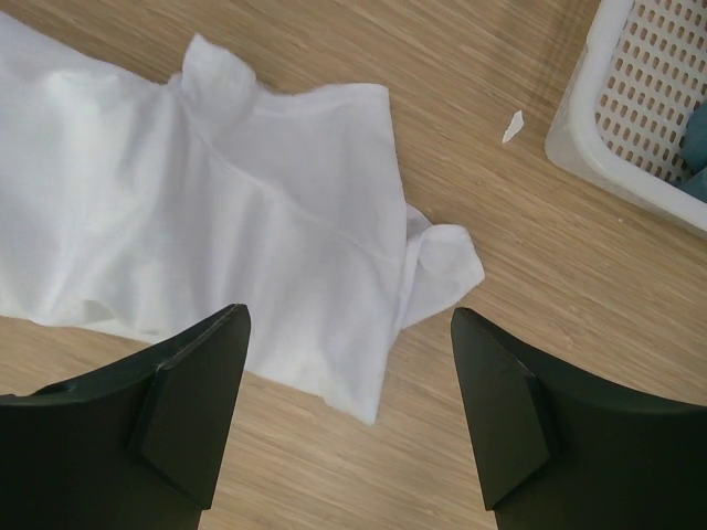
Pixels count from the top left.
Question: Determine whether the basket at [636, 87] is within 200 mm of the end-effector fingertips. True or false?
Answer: False

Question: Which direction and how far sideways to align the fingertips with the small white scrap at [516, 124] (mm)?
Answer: Right by 128 mm

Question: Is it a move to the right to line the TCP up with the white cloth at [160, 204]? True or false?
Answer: False

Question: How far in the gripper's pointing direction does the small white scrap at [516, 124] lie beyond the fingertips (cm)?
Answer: 21.9 cm

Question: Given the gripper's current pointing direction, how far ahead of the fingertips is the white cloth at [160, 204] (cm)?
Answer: 10.0 cm

